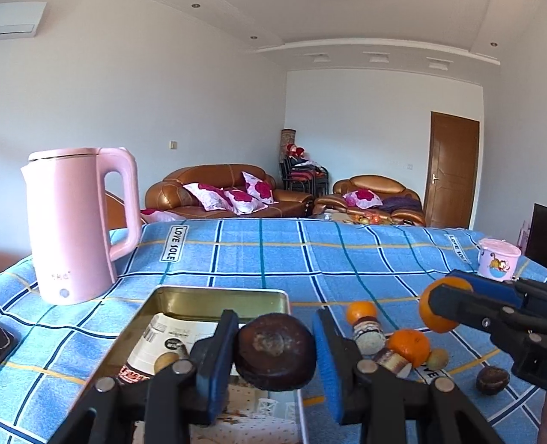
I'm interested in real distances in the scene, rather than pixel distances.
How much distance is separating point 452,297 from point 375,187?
3896mm

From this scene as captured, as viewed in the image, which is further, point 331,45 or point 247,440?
point 331,45

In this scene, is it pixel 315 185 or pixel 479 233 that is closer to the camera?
pixel 479 233

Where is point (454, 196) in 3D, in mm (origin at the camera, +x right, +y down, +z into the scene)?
(2945, -495, 3544)

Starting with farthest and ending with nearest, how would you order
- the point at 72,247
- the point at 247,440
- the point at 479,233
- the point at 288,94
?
the point at 288,94
the point at 479,233
the point at 72,247
the point at 247,440

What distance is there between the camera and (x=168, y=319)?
0.272 metres

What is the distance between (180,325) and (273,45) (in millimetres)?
4289

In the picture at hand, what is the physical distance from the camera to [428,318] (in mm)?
133

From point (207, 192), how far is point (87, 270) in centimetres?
213.6

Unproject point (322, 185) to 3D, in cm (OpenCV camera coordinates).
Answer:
(80.8, -61.9, 425.3)

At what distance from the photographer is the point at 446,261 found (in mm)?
468

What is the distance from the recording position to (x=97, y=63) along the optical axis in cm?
162.3

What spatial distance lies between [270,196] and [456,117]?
131.74 inches

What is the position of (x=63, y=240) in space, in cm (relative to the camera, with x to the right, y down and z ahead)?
(-28.2, 1.5, 26.7)

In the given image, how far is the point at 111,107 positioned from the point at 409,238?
2.507 m

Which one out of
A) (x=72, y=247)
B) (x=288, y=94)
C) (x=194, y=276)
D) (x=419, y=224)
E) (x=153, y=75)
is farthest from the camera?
(x=288, y=94)

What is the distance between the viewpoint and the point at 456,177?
3478 mm

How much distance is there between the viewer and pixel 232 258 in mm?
428

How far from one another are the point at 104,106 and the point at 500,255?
2.689 meters

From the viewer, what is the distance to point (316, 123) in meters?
4.381

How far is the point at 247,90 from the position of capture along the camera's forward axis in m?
3.577

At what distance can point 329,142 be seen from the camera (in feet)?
14.174
